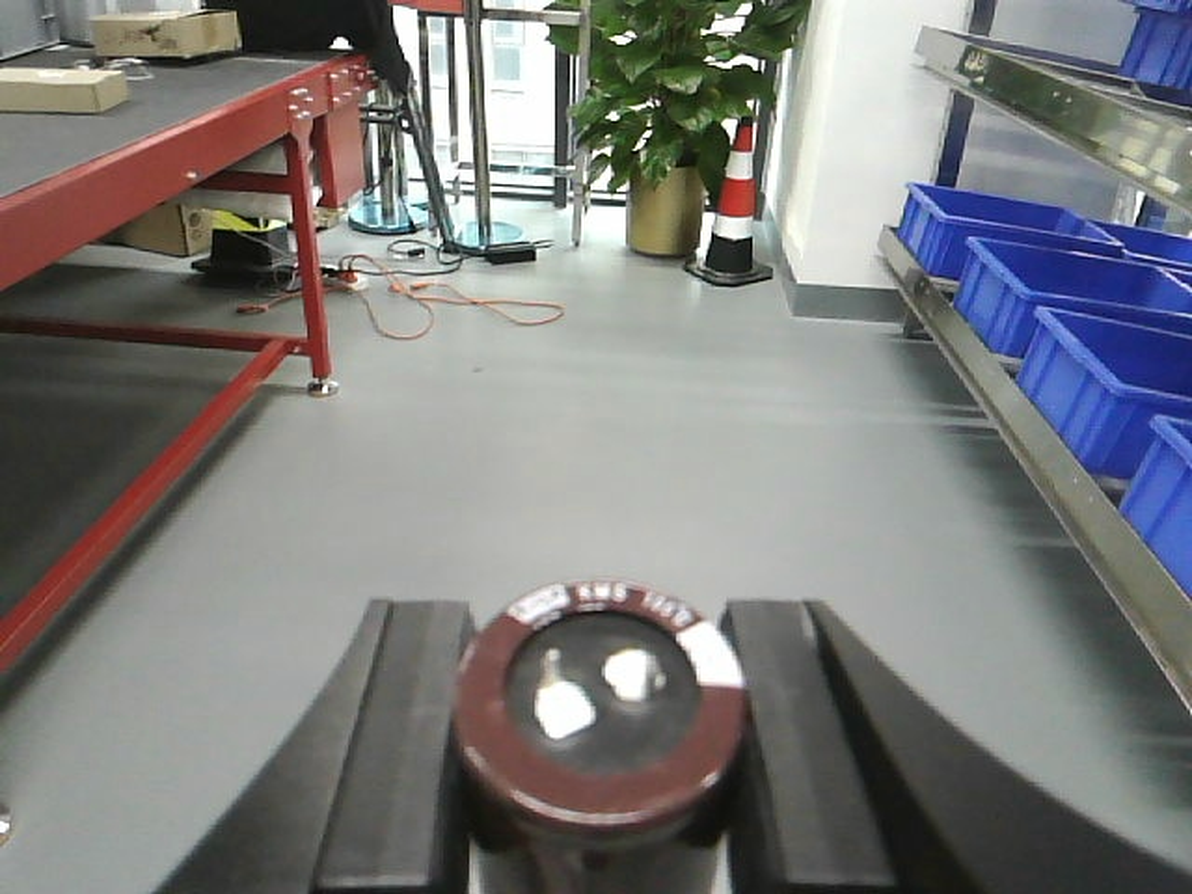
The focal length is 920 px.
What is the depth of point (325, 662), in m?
1.55
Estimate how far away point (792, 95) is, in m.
3.16
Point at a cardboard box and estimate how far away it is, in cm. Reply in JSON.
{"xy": [151, 36], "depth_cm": 208.6}
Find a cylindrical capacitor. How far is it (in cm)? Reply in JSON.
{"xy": [602, 693], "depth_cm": 9.5}
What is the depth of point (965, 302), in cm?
208.2
